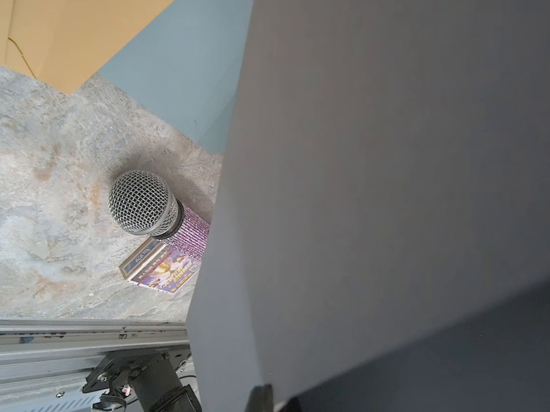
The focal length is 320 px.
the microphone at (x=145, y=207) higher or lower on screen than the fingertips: higher
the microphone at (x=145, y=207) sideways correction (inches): left 4.0
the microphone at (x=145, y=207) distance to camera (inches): 9.8
